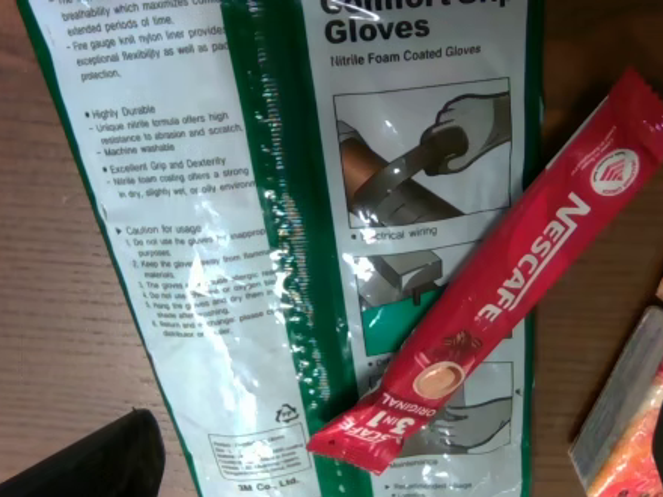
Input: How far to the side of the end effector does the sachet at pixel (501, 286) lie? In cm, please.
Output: Roughly 3.1 cm right for the sachet at pixel (501, 286).
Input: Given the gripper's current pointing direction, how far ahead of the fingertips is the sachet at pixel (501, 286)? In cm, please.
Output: Roughly 6.2 cm.
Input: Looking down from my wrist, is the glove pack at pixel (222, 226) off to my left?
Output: Yes.
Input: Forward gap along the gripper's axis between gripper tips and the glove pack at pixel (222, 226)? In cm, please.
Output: 6.3 cm along the approach axis.
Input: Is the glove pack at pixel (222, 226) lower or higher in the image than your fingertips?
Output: In the image, the glove pack at pixel (222, 226) appears higher than the fingertips.
